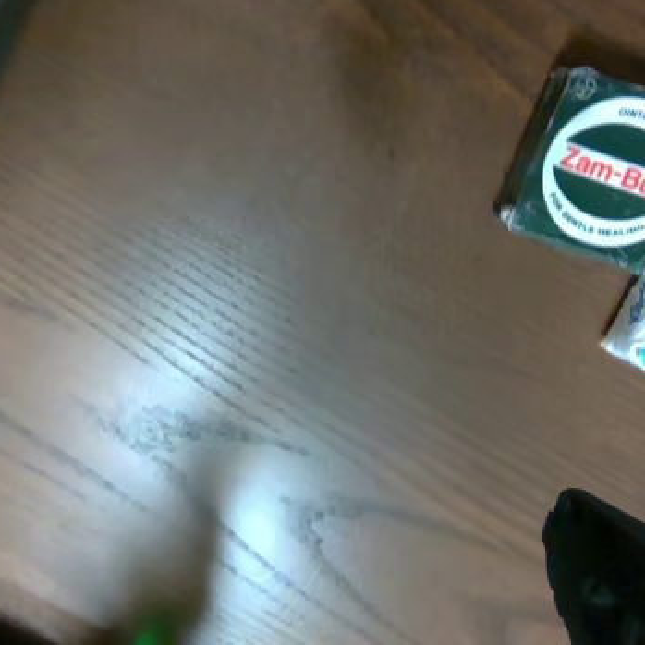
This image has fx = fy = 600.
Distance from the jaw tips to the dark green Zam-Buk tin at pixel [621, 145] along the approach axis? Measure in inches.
Roughly 6.3 inches.
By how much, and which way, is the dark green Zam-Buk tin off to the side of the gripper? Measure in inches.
Right by 5.6 inches.
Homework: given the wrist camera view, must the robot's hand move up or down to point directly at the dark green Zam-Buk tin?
Up.
